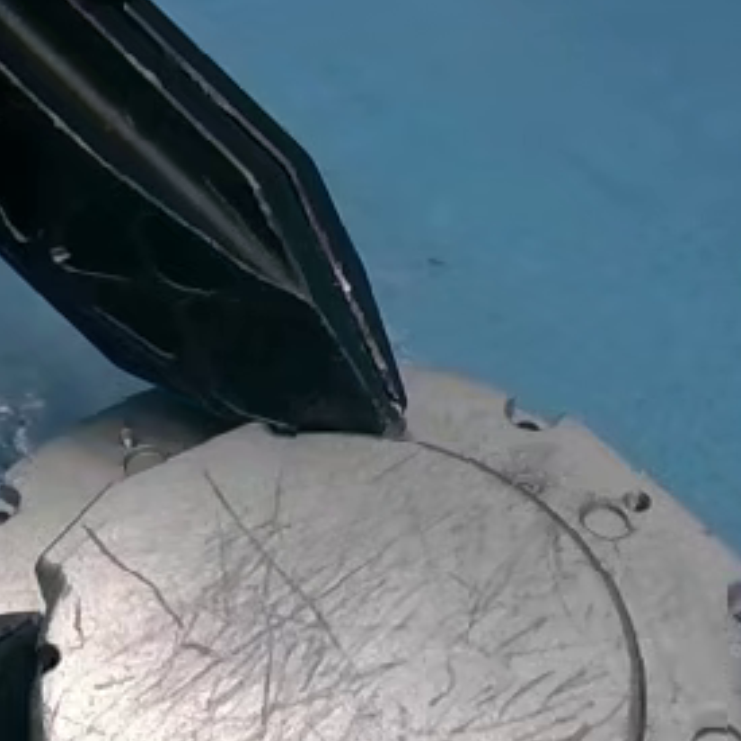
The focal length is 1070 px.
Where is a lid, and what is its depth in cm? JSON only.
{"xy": [340, 664], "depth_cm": 9.7}
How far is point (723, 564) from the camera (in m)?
0.106
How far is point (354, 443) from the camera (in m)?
0.112
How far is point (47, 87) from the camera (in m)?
0.107
